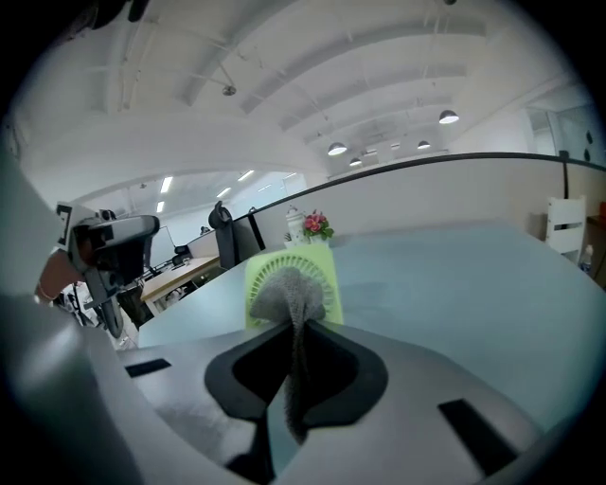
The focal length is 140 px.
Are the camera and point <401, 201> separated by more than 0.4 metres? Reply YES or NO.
YES

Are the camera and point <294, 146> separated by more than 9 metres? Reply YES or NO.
NO

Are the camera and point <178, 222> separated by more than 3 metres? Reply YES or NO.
YES

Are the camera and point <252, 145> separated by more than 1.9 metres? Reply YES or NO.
YES

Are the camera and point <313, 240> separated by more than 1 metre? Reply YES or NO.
NO

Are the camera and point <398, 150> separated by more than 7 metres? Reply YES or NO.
NO

